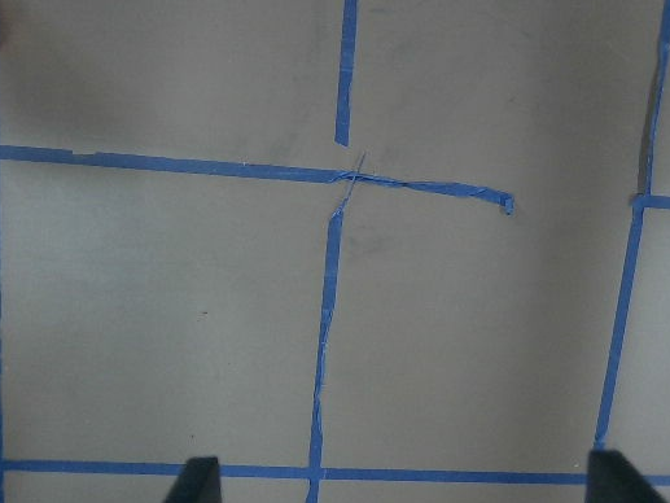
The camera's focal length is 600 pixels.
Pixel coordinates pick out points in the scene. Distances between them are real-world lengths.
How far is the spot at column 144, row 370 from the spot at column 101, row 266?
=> roughly 8.5 cm
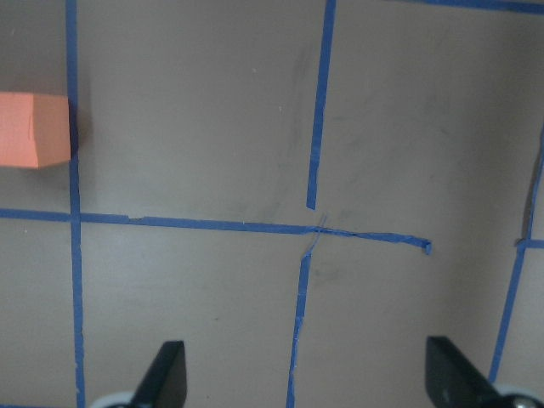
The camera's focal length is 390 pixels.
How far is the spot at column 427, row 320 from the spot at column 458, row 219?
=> roughly 12.1 cm
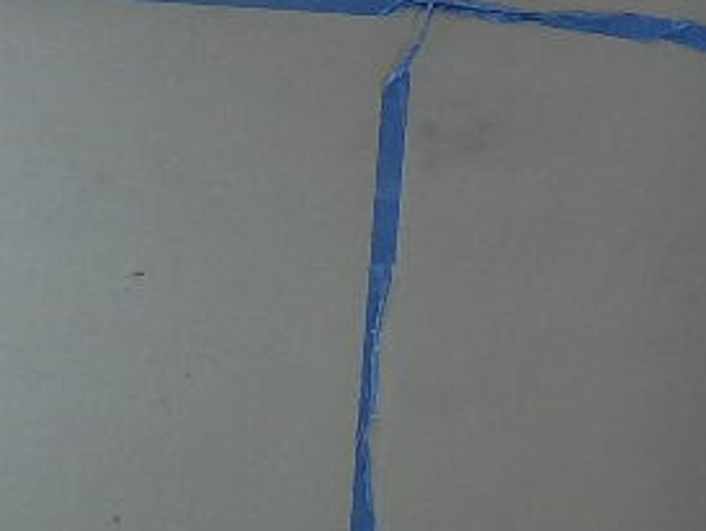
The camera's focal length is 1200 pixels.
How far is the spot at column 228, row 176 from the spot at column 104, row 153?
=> roughly 4.6 cm
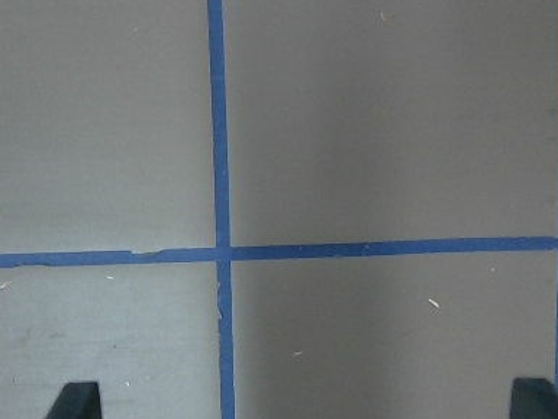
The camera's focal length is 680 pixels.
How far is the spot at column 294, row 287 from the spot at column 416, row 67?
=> roughly 17.3 cm
